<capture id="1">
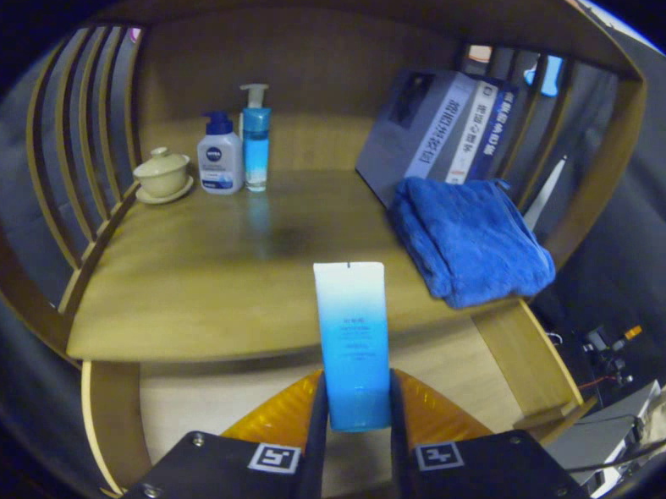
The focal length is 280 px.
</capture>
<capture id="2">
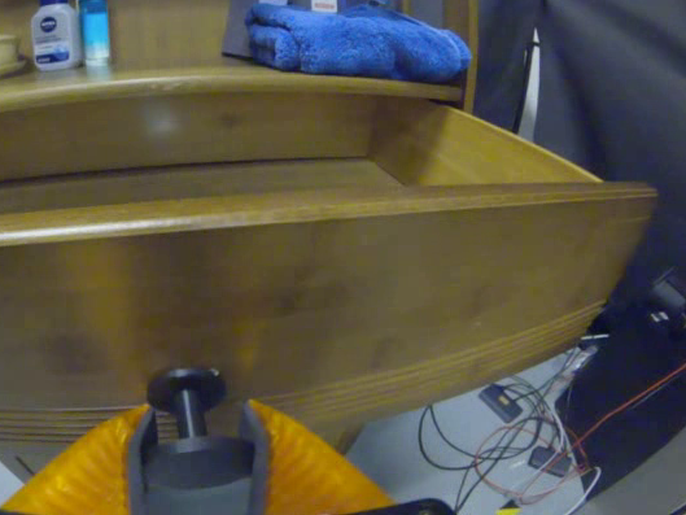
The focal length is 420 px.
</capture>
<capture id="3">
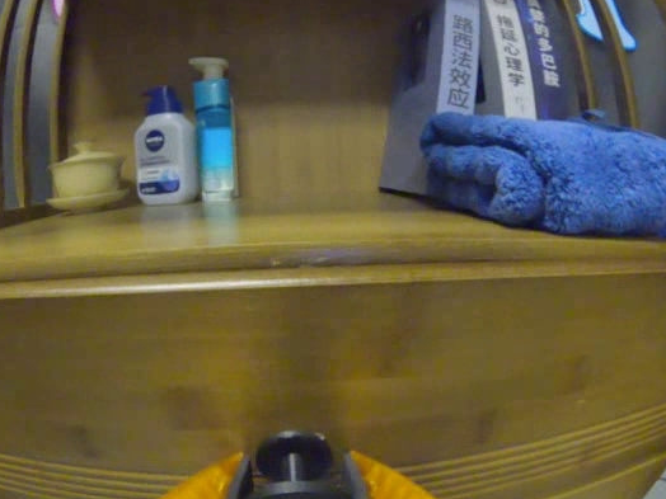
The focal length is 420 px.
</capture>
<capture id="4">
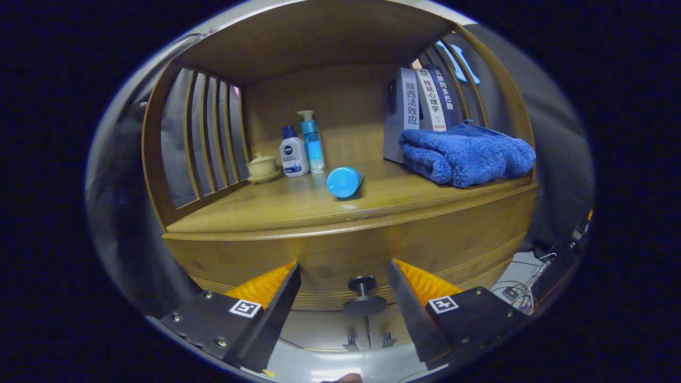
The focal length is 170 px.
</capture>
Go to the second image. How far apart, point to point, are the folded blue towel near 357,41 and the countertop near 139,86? 0.168 metres
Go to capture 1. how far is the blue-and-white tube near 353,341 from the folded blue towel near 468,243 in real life 0.186 metres
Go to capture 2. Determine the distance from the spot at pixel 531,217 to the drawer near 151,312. 0.149 metres
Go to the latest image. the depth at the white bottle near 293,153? 0.377 metres
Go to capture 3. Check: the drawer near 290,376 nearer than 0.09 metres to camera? no
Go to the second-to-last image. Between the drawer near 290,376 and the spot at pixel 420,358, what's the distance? 0.043 metres
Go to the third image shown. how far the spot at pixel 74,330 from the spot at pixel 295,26 0.489 metres
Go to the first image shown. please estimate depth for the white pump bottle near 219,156 0.333 metres
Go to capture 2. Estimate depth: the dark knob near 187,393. 0.129 metres
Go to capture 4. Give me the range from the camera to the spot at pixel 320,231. 0.132 metres
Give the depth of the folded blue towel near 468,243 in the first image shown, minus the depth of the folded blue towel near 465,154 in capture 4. 0.115 metres
